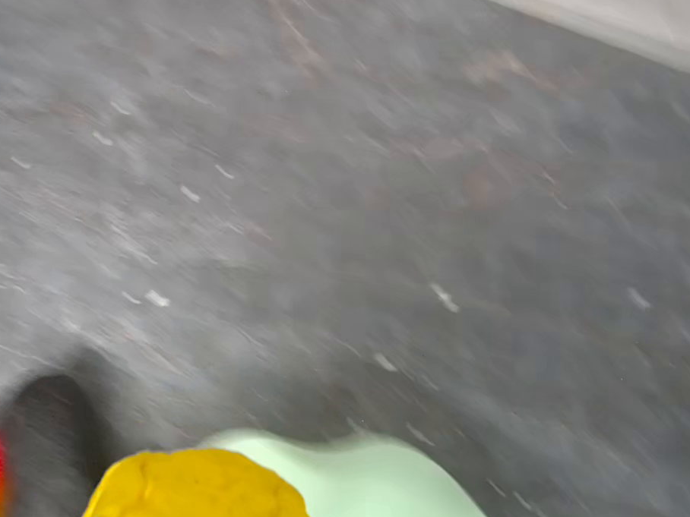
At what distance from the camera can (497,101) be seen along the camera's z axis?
38.8 cm

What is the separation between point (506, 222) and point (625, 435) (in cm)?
12.6

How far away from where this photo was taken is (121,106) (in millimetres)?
329

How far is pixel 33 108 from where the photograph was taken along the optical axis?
31.5 cm

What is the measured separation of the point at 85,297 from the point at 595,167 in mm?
331

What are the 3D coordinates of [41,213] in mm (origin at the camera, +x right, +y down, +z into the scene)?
(-195, -28, 294)

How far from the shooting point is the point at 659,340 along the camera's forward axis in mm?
354

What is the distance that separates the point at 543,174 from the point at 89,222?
0.292 m

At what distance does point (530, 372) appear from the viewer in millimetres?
331

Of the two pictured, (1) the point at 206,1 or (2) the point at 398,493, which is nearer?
(2) the point at 398,493

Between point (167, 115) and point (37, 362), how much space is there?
0.175 metres

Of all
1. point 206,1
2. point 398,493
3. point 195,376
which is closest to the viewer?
point 398,493

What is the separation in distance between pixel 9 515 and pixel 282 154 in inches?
10.18

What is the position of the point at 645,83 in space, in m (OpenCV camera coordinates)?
(0.188, -0.108, 0.415)

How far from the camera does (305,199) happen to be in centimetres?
33.6

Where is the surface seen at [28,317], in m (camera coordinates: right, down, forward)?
(-0.191, 0.034, 0.273)

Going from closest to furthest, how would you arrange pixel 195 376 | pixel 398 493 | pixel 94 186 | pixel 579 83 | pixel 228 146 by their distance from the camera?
1. pixel 398 493
2. pixel 195 376
3. pixel 94 186
4. pixel 228 146
5. pixel 579 83

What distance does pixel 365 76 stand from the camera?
375 mm

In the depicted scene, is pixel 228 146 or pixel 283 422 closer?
pixel 283 422

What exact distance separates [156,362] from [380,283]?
0.142 meters

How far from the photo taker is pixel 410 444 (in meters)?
0.303

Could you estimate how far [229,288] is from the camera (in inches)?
12.07

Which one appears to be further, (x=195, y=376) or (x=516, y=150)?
(x=516, y=150)
